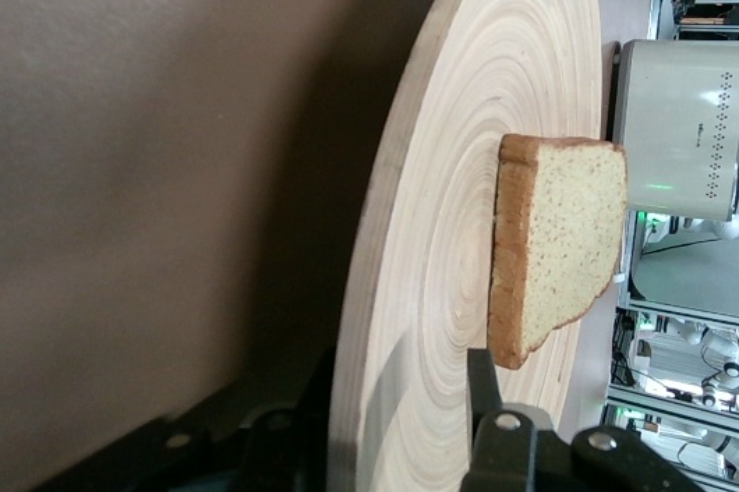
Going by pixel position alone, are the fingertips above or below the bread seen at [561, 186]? In the picture, the fingertips are below the bread seen at [561, 186].
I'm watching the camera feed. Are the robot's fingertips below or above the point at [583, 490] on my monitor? The robot's fingertips appear above the point at [583, 490] in the photo.
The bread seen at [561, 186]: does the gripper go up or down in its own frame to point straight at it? Move the gripper up.
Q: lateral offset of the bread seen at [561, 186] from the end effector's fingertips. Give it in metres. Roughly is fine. Roughly 0.06m right for the bread seen at [561, 186].
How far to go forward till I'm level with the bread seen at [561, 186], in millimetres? That'd be 91mm.
